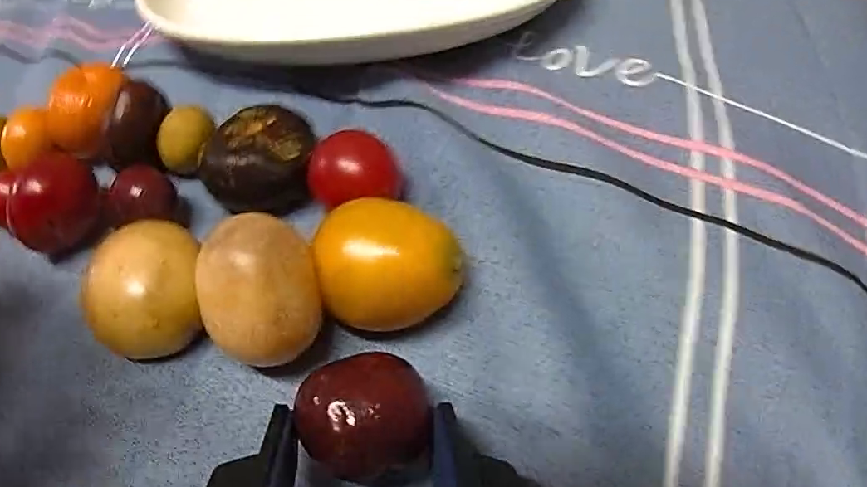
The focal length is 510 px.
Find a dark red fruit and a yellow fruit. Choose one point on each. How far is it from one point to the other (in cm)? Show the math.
Dark red fruit: at (361, 409), depth ≈ 10.7 cm
Yellow fruit: at (389, 267), depth ≈ 12.8 cm
Gap across the image ≈ 3.2 cm
Depth gap = 12.8 - 10.7 = 2.1 cm
Straight-line distance = √(gap across the image² + depth gap²) = √(3.2² + 2.1²) = 3.8 cm
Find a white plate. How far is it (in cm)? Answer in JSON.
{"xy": [333, 12], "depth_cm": 23.2}
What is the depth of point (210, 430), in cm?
14.0
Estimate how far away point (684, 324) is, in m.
0.134
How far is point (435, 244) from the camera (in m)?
0.130
